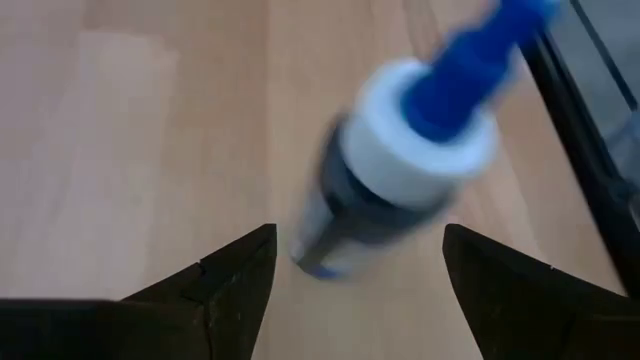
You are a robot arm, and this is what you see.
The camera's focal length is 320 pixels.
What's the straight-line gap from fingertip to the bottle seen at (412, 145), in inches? around 2.2 in
